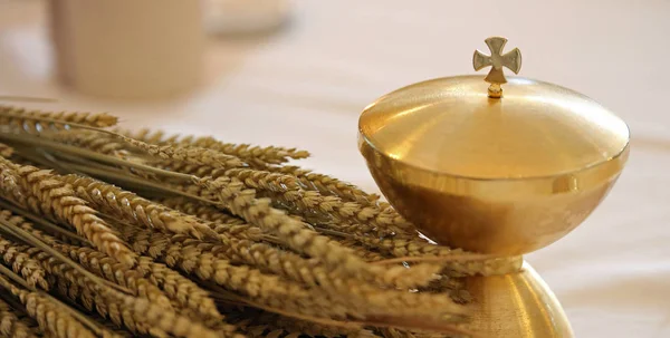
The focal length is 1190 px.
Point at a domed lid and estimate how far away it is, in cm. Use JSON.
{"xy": [493, 124], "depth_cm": 52.4}
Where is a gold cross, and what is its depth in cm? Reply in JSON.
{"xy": [497, 64], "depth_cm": 55.6}
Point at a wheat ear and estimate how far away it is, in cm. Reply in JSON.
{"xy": [225, 147], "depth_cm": 60.9}
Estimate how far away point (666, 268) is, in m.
0.738
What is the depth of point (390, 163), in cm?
52.5
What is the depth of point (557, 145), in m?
0.513
